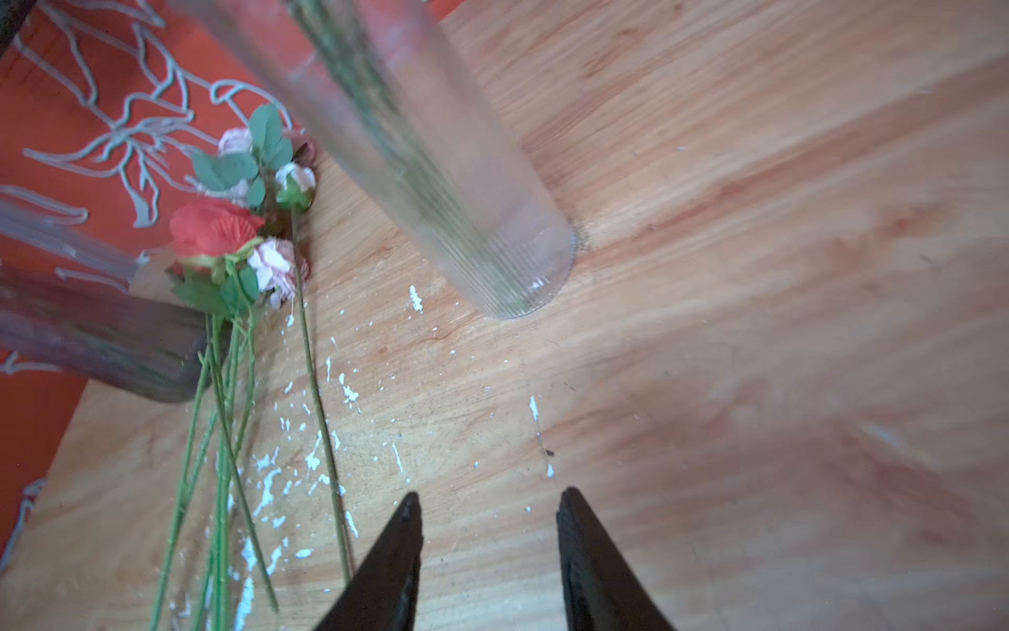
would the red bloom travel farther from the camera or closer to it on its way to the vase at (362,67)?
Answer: closer
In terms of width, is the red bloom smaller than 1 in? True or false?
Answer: false
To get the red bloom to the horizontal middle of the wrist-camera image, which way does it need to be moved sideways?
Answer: right
